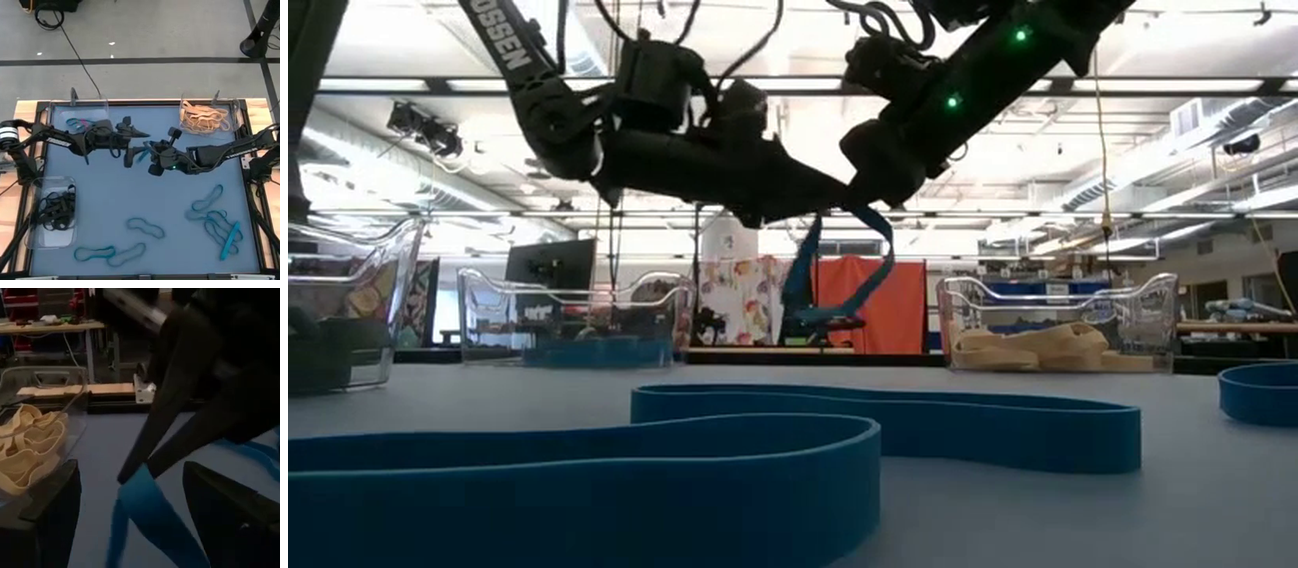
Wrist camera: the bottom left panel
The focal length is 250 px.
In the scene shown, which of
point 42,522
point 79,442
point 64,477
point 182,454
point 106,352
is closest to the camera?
point 42,522

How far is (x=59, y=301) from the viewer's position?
2.64 meters

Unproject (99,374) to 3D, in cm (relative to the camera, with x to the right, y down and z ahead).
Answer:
(-45.9, -59.3, 277.8)

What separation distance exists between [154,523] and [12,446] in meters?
0.32

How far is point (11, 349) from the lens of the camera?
122.76 inches

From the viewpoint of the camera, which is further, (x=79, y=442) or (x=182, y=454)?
(x=79, y=442)

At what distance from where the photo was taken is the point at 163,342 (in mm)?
136

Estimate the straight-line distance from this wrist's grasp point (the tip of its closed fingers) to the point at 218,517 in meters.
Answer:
0.04

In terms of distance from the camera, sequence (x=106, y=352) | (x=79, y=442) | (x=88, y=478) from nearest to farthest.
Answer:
(x=88, y=478), (x=79, y=442), (x=106, y=352)

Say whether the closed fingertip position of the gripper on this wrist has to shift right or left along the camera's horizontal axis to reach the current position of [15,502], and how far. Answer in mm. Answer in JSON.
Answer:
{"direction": "left", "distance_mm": 32}

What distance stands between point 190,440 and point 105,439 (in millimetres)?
342

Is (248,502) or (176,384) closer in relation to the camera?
(248,502)

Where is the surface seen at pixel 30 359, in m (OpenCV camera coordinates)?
(-1.506, -0.933, 3.302)

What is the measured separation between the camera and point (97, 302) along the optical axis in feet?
0.53

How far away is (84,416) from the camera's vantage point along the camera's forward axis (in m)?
0.51

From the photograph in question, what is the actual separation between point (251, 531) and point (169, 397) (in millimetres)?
65

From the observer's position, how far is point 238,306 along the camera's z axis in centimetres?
12.1

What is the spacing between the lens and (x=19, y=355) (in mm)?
3058

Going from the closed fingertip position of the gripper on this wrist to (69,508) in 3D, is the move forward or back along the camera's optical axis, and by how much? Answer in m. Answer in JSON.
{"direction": "back", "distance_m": 0.030}

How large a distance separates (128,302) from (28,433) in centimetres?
29.0

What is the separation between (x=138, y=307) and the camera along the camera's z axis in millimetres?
148

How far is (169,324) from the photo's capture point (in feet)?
0.42

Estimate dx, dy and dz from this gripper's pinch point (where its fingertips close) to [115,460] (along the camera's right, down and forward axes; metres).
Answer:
(-0.036, 0.030, 0.278)

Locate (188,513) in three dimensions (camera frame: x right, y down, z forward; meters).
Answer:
(0.056, 0.100, 0.300)

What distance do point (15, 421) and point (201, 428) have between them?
0.37 meters

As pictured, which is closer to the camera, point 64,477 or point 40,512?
point 40,512

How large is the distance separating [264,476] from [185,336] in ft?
1.00
